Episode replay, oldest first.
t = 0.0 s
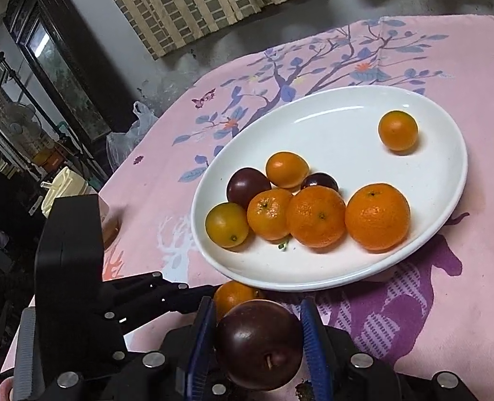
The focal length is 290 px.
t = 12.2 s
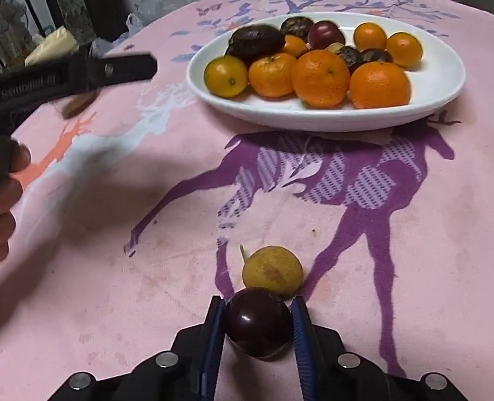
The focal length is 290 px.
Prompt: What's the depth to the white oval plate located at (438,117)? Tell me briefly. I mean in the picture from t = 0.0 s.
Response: About 0.212 m.

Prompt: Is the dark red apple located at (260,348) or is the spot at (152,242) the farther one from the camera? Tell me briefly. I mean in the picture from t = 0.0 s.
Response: The spot at (152,242) is farther.

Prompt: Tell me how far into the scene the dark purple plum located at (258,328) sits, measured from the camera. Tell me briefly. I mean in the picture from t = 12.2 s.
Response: It's about 0.105 m away.

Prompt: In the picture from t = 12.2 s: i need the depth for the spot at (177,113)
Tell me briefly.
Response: 0.265 m.

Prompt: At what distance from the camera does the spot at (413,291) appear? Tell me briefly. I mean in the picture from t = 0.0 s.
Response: I'd say 0.159 m.

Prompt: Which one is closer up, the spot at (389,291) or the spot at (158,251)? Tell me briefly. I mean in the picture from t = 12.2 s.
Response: The spot at (389,291) sits closer.

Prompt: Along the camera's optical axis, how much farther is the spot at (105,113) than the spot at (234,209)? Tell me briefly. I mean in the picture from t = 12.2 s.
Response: 0.140 m more distance.

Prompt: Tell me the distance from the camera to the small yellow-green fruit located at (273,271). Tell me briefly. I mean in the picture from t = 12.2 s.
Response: The depth is 0.122 m.

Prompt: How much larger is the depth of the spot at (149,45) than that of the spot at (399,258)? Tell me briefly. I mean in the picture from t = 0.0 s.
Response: Looks like 1.055 m.

